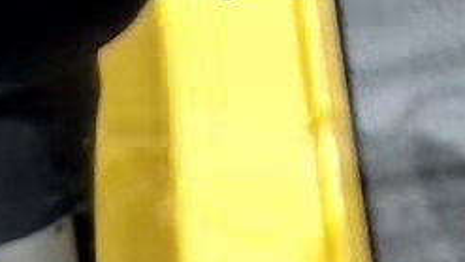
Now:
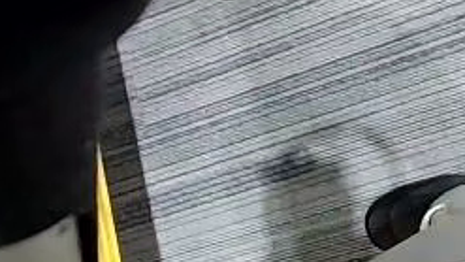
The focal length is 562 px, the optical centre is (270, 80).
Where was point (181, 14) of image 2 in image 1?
out of view
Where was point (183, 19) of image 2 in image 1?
out of view
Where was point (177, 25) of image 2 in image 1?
out of view
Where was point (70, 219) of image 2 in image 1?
on the gripper
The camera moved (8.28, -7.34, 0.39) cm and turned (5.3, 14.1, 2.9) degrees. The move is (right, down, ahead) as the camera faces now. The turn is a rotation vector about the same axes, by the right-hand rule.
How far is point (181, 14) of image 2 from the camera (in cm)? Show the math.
In image 1: out of view, so can't triangulate
Estimated depth: about 65.3 cm
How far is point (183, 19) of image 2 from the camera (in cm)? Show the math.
In image 1: out of view, so can't triangulate
Estimated depth: about 65.2 cm
